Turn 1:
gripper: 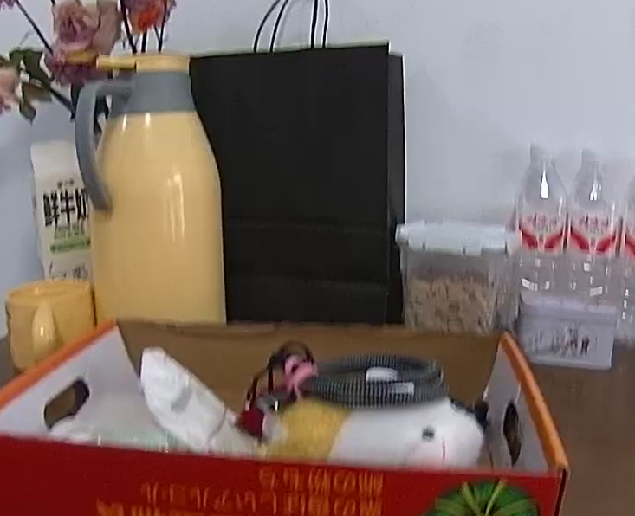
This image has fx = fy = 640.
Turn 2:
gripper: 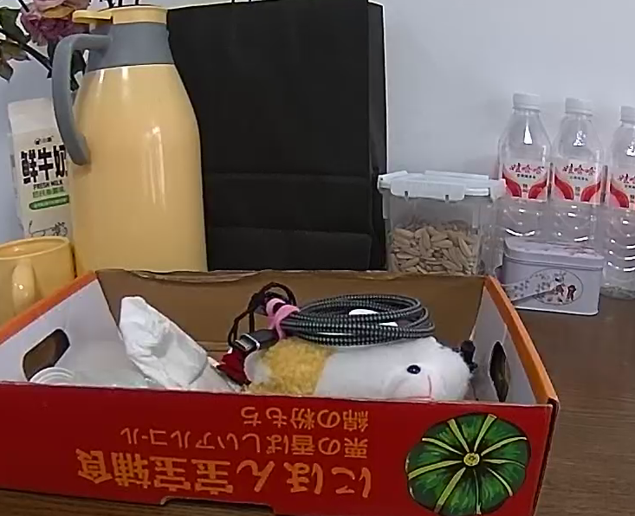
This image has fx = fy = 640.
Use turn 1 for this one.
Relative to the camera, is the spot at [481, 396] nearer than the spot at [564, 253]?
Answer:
Yes.
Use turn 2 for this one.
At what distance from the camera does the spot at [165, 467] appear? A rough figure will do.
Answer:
Around 30 cm.
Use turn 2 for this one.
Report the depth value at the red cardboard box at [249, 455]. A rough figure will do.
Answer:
The red cardboard box at [249, 455] sits about 30 cm away.
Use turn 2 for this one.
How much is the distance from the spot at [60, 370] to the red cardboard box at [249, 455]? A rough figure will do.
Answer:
About 16 cm, straight-line.
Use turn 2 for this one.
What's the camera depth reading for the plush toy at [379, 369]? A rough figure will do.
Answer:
I'd say 32 cm.
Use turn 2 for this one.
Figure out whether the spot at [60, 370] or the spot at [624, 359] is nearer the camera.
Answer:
Closer: the spot at [60, 370]
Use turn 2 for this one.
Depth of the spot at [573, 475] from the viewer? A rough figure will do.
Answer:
Estimated at 34 cm.
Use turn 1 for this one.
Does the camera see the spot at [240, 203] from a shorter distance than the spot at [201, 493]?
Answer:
No.
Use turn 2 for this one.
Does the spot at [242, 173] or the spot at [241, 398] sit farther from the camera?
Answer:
That would be the spot at [242, 173].
